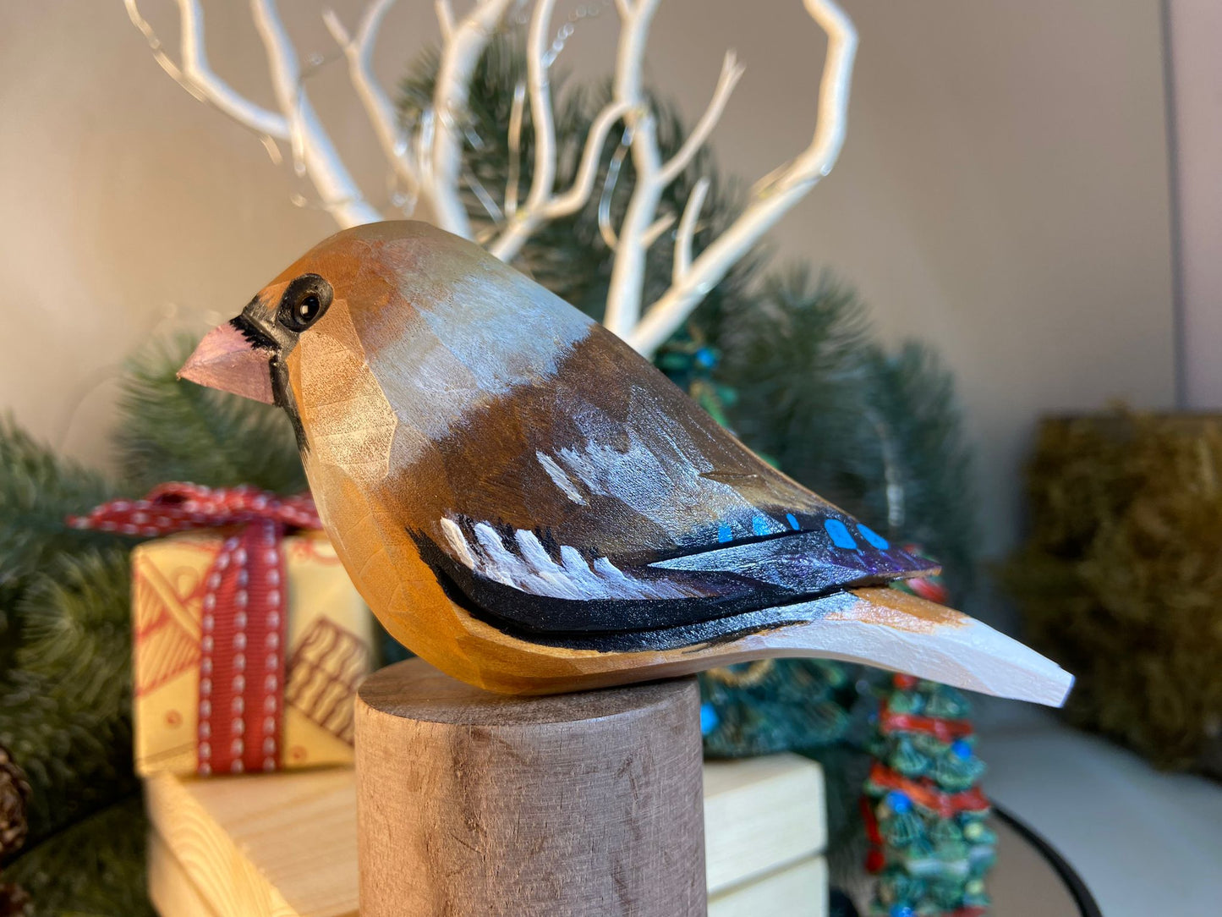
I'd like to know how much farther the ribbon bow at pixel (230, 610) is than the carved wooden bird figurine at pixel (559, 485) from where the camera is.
Approximately 7.6 cm.
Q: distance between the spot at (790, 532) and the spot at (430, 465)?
4.6 cm
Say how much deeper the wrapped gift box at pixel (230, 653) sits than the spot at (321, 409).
7.1 cm, approximately.
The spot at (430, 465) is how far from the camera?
14.4 cm.
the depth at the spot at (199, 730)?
Its depth is about 22.1 cm.
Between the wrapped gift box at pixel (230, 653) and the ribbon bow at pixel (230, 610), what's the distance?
Best guess: 0.8 cm.
